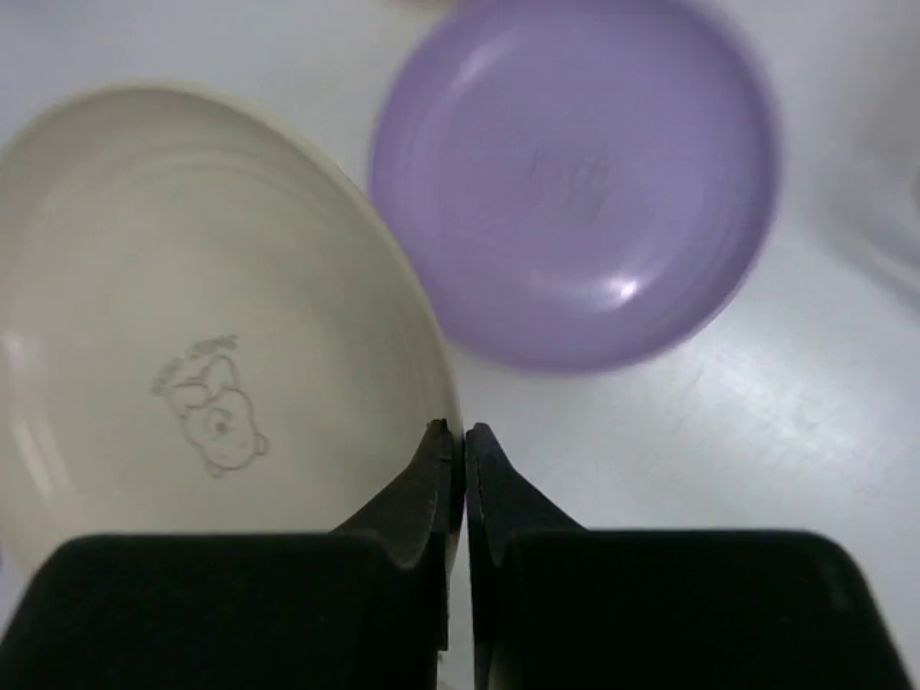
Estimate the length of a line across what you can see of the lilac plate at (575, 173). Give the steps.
Real size: about 20.8 cm
Edge pixels: (370, 186), (776, 186)
Size in pixels = 776 - 370 = 406 px
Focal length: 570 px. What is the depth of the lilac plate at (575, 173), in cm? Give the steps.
Distance = focal length * real size / size in pixels = 570 * 20.8 / 406 = 29.2 cm
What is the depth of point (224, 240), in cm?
16.3
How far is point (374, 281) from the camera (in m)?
0.153
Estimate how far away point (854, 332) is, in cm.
27.0
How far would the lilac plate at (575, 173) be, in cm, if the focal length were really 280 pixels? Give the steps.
Distance = focal length * real size / size in pixels = 280 * 20.8 / 406 = 14.3 cm
